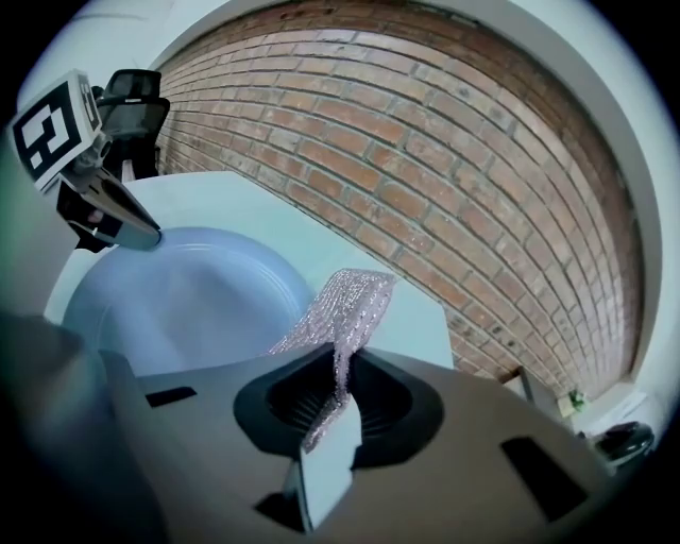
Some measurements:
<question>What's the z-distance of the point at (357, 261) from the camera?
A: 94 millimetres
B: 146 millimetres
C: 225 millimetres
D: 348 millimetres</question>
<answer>D</answer>
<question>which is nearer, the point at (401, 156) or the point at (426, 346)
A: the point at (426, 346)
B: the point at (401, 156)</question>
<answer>A</answer>
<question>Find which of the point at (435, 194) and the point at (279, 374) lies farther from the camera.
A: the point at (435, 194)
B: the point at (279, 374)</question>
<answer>A</answer>
